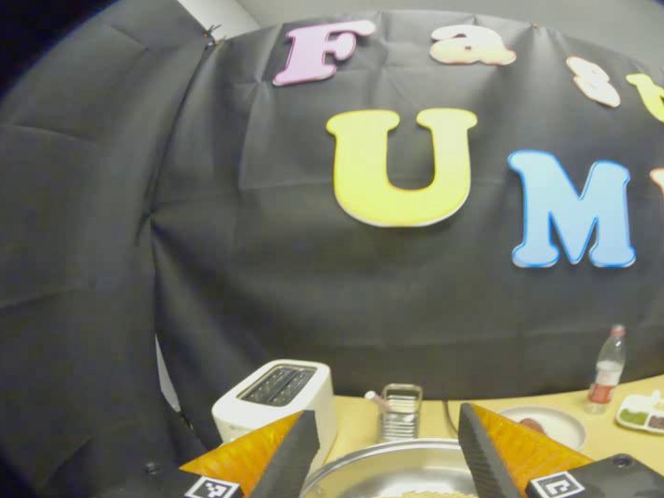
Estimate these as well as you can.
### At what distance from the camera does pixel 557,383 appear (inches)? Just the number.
20.0

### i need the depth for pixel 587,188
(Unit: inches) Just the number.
20.9

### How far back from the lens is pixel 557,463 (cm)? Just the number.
5.2

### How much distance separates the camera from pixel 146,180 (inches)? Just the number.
28.2

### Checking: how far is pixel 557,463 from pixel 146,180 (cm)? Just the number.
95.2

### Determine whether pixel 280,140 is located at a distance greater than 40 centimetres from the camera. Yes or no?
Yes.

